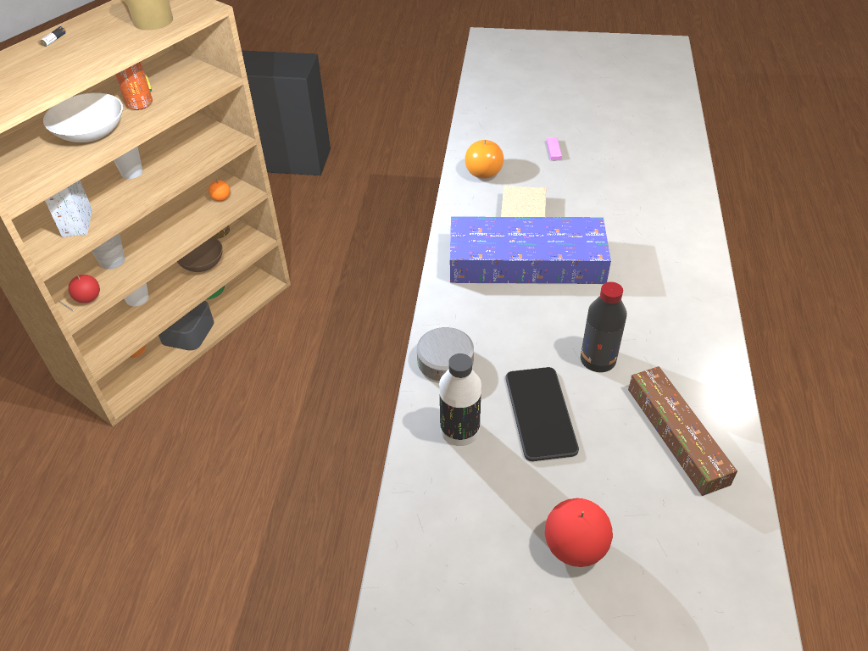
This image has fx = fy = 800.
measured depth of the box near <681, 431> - 1072 millimeters
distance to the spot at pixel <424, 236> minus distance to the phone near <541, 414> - 1634 millimeters
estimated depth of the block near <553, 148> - 1559 millimeters
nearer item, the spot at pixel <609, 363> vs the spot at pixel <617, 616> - The spot at pixel <617, 616>
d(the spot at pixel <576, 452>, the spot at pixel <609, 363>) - 162 millimeters
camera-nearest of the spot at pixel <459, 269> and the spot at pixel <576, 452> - The spot at pixel <576, 452>
